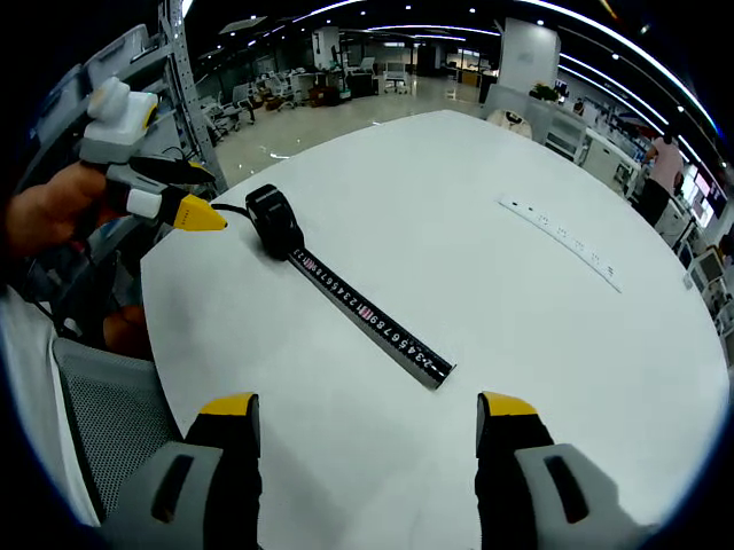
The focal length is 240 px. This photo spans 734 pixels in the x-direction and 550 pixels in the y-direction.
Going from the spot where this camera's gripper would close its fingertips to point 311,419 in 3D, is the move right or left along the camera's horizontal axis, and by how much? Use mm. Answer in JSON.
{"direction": "left", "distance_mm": 59}

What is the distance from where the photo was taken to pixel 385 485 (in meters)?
0.155

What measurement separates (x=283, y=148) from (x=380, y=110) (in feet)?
6.024

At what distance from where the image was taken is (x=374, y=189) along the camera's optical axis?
1.306 ft

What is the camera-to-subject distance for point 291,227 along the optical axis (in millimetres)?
285

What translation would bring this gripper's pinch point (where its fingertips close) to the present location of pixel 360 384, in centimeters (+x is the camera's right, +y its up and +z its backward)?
(-1.4, -3.3, -8.7)

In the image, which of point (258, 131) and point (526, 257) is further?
point (258, 131)

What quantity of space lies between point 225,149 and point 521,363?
13.207 feet

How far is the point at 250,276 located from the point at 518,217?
0.436m

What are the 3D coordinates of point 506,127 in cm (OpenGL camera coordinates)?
(82.1, 94.6, -108.9)

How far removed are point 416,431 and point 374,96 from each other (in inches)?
215.98

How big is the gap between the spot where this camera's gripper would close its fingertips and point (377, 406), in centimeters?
9.0

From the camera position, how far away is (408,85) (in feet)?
13.432

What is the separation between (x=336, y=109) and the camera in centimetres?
338.7

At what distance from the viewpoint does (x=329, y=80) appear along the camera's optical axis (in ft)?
11.201

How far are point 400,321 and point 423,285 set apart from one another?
5.4 cm

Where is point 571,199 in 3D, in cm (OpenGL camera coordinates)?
(48.5, 20.1, -41.4)

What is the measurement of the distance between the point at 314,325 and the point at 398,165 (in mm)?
371

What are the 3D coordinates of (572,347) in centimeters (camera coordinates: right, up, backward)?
(24.9, -8.1, -21.6)

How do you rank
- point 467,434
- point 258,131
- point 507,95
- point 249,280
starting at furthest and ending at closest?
point 258,131 → point 507,95 → point 249,280 → point 467,434

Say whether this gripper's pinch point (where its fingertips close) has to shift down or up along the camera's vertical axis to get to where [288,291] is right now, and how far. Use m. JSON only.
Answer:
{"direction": "up", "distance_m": 0.051}

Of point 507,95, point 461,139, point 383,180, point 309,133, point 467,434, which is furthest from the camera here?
point 309,133

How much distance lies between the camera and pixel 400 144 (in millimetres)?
526

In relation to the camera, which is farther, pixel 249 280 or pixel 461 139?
pixel 461 139

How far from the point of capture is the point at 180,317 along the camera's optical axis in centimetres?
25.6

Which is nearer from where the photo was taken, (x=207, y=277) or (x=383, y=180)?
(x=207, y=277)

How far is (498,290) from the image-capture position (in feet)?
0.885
